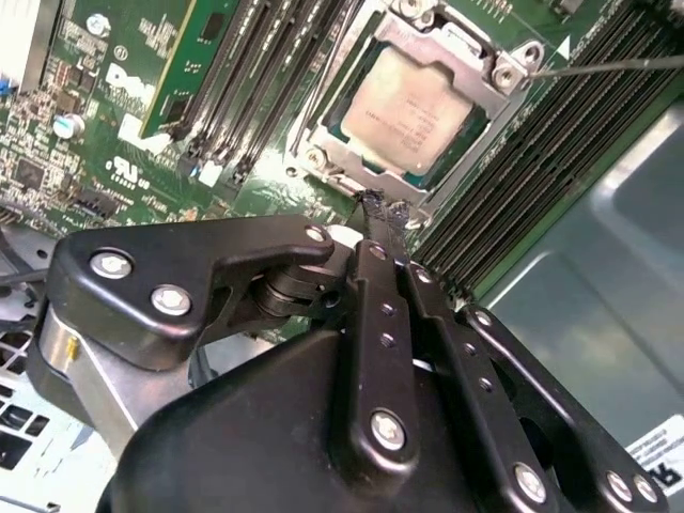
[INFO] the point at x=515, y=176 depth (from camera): 18.8 centimeters.
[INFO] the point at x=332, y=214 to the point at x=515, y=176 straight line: 8.4 centimeters.
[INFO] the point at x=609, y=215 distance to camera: 18.0 centimeters.
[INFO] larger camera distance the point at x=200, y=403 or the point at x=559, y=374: The point at x=559, y=374.
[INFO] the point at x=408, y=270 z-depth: 12.6 centimeters.
